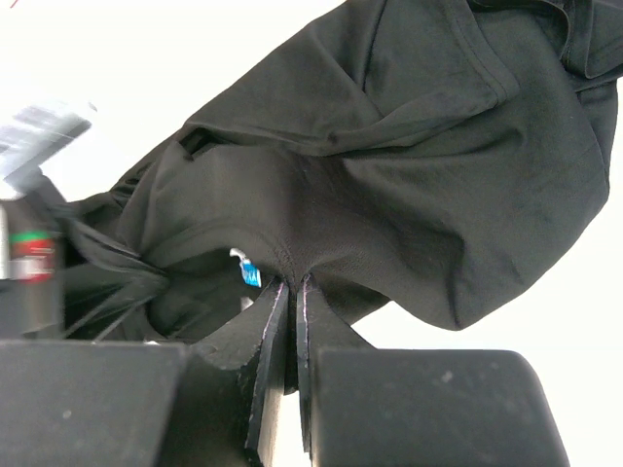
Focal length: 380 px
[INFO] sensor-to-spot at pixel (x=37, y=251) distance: 15.4 centimetres
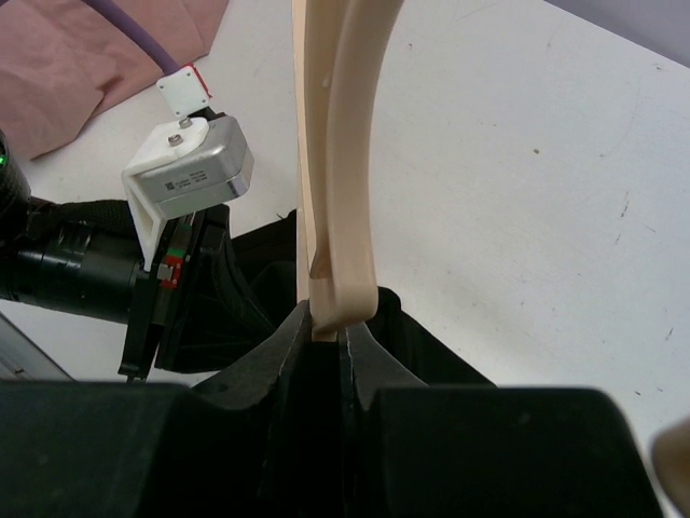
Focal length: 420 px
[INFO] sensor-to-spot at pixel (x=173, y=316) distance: 22.1 centimetres
